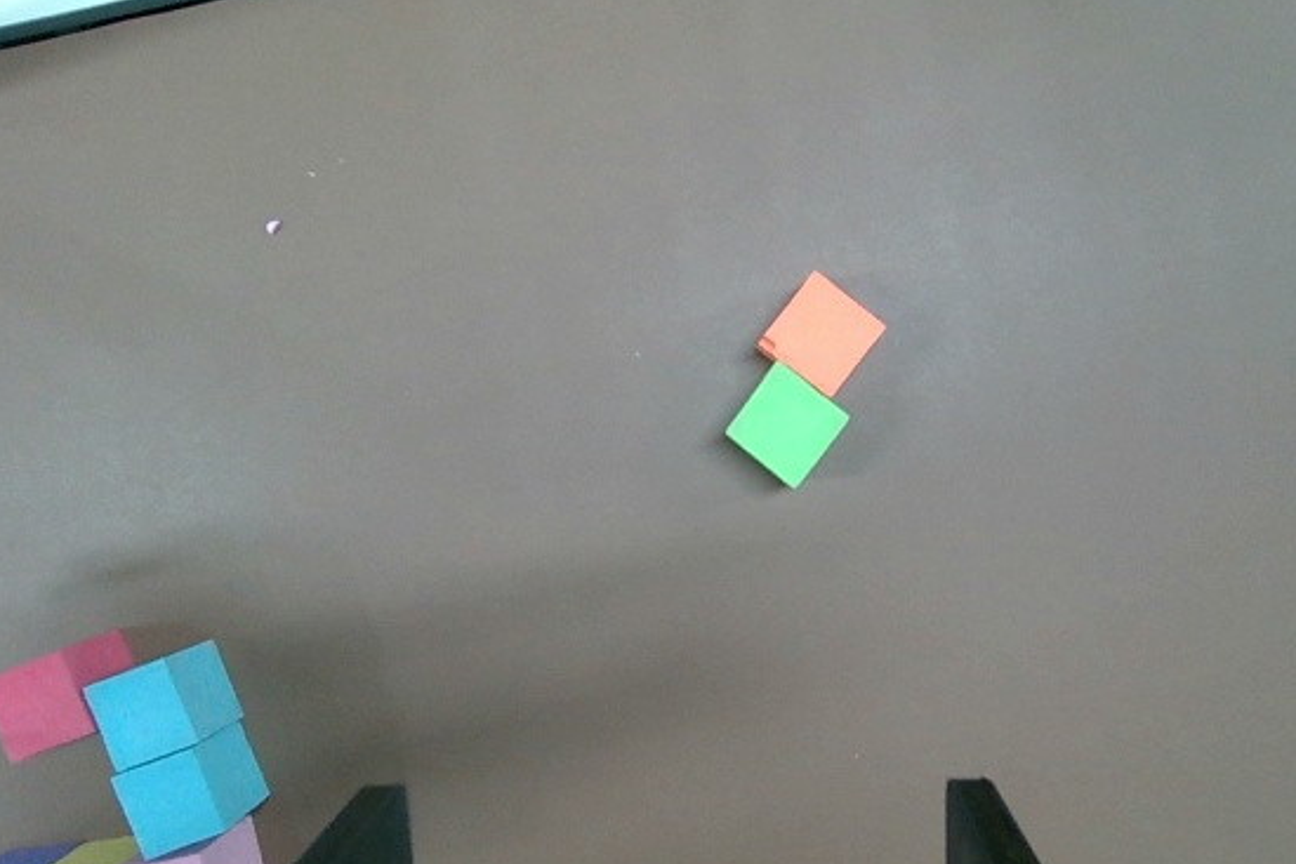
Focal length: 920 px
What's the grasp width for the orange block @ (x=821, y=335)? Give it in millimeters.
around 59 mm
